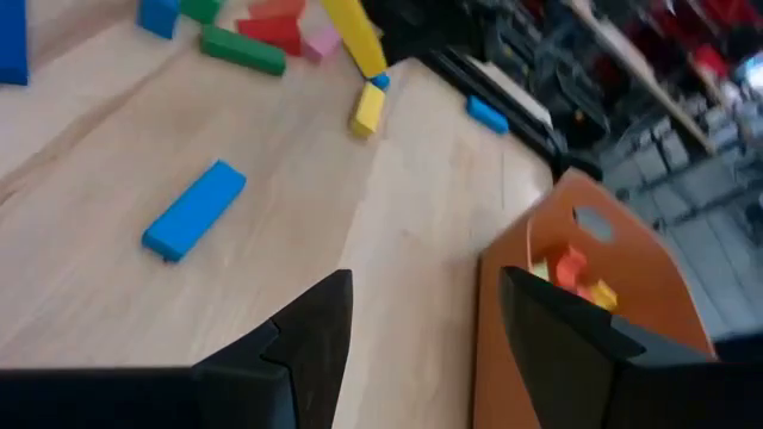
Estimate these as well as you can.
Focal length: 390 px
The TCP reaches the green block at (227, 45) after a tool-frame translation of 146 millimeters to the left, 77 millimeters up and 264 millimeters forward.
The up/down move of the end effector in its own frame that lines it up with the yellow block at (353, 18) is 84 millimeters up.
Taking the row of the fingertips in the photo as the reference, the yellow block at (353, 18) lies above it.
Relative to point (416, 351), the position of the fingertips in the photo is higher.
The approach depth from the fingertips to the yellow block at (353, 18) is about 146 millimeters.
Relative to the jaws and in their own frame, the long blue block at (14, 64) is 227 millimeters to the left, 59 millimeters up and 145 millimeters forward.
